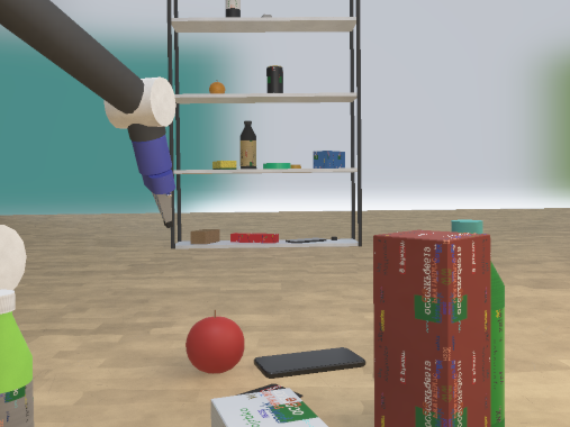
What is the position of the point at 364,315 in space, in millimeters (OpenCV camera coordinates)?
(148, 188, 1019)

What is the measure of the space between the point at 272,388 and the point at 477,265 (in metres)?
0.313

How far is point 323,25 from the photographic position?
2156 mm

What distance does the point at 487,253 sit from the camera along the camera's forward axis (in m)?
0.468

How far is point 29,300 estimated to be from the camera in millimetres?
1176

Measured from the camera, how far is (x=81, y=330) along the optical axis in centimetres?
92.5

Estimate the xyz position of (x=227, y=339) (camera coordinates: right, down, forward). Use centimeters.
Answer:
(-7.2, 15.8, 68.7)

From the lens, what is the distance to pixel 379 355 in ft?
1.559

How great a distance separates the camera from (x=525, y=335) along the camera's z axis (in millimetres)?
876

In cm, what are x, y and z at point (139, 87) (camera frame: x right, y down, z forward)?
(-28.1, -24.5, 104.5)

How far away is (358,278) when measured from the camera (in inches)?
55.83

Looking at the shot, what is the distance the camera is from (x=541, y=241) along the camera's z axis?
2261 mm

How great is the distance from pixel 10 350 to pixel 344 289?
3.088 feet

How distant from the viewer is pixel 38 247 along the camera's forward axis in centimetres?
220.2
